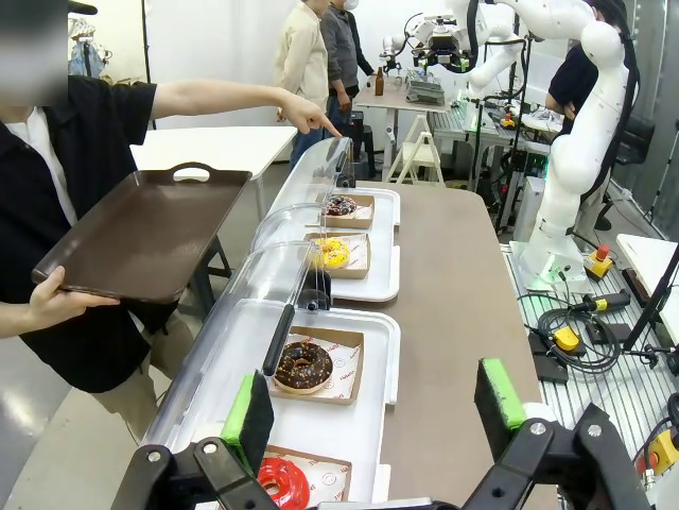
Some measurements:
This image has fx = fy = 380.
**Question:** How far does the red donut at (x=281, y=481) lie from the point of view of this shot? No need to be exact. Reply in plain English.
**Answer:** In camera coordinates, the red donut at (x=281, y=481) has a depth of 16 in.

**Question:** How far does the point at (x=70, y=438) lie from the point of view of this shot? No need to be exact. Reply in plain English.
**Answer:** In camera coordinates, the point at (x=70, y=438) has a depth of 50 in.

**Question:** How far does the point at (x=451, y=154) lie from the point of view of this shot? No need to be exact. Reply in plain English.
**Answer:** In camera coordinates, the point at (x=451, y=154) has a depth of 113 in.

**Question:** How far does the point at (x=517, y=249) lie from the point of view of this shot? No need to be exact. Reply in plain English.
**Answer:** In camera coordinates, the point at (x=517, y=249) has a depth of 44 in.

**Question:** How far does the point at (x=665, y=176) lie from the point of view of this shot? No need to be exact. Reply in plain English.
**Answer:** In camera coordinates, the point at (x=665, y=176) has a depth of 96 in.

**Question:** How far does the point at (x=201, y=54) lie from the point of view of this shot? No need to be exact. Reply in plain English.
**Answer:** In camera coordinates, the point at (x=201, y=54) has a depth of 95 in.

